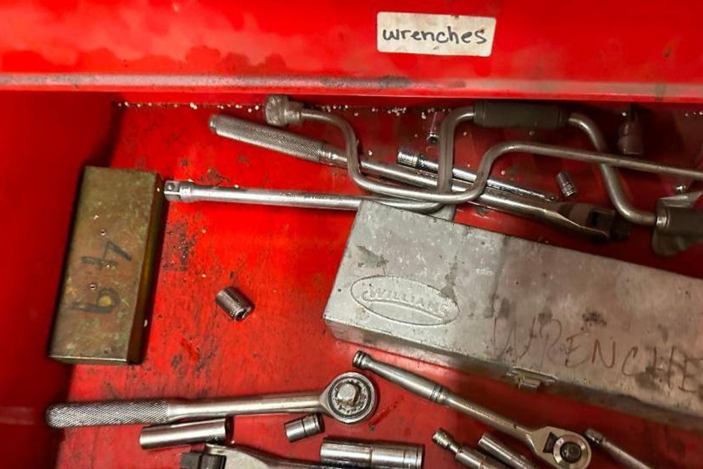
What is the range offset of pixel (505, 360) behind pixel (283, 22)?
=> about 10.7 cm
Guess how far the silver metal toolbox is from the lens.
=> about 53.0 cm
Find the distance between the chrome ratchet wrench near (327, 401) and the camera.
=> about 54.5 cm
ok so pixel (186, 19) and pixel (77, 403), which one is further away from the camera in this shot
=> pixel (77, 403)
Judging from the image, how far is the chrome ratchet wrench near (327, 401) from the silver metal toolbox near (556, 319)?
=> about 18.3 cm
